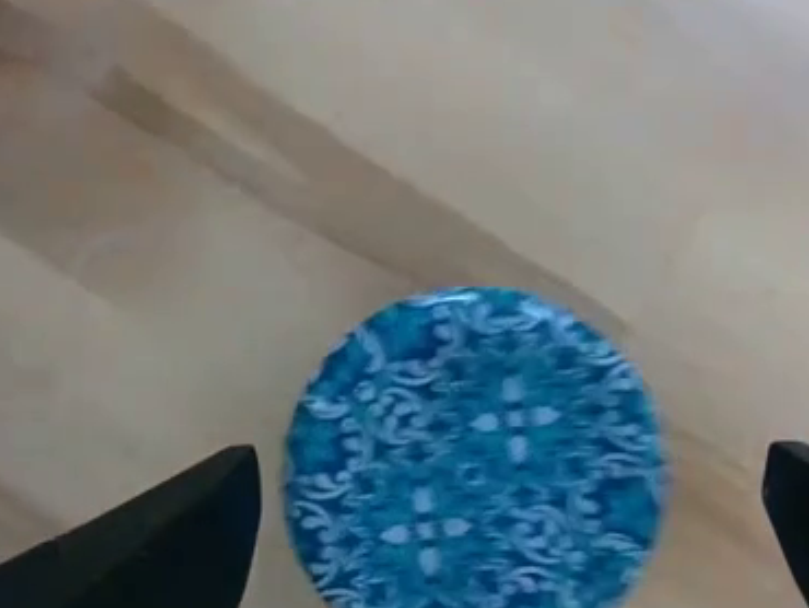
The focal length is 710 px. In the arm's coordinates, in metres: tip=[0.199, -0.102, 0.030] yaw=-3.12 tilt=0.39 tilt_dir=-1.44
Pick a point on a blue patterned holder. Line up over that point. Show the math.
Blue patterned holder: pixel (475, 471)
Where the gripper would land: (533, 484)
Error right in the image: about -0.010 m
Error up in the image: about 0.002 m
Image right, in the arm's axes = (cos(yaw), sin(yaw)) = (cos(-3.12), sin(-3.12)) = (-1.000, -0.022)
Image up, in the arm's axes = (-sin(yaw), cos(yaw)) = (0.022, -1.000)
Move = error right * image right + error up * image up = -0.010 * (-1.000, -0.022) + 0.002 * (0.022, -1.000) = (0.010, -0.002) m
New position = tip + move = (0.199, -0.102) + (0.010, -0.002) = (0.209, -0.104) m
Length of the move = sqrt(0.010^2 + (-0.002)^2) = 0.010 m
Already lined up (within 0.02 m)? 0.010 < 0.02, so yes
